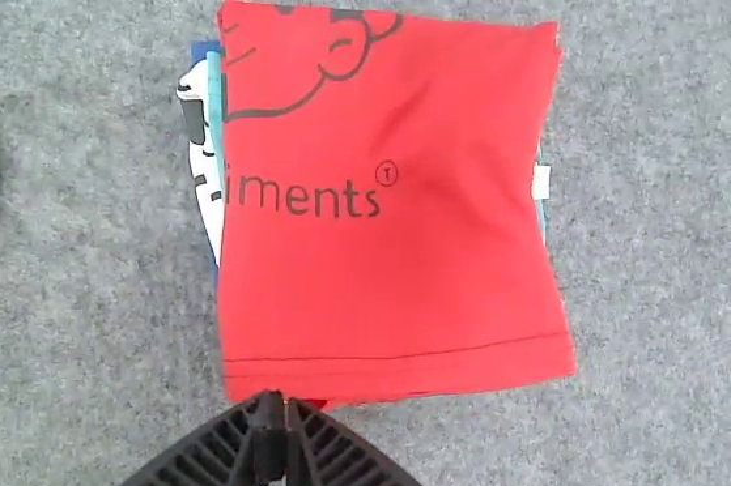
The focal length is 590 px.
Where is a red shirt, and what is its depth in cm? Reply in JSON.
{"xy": [386, 275], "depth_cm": 24.9}
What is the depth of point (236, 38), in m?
0.24
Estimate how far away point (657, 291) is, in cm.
36.3
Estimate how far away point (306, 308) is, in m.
0.24
